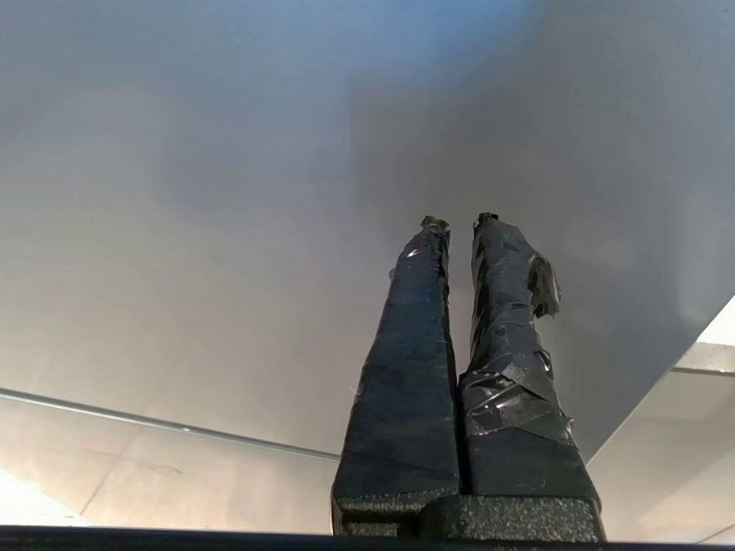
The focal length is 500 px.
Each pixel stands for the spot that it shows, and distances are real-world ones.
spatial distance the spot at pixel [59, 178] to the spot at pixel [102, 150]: 0.039 m
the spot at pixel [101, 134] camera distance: 0.254 m
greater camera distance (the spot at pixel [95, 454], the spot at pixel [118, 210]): The spot at pixel [95, 454]
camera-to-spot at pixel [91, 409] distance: 0.450 m
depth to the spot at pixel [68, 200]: 0.289 m
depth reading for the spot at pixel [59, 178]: 0.280 m
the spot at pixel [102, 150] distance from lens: 0.261 m
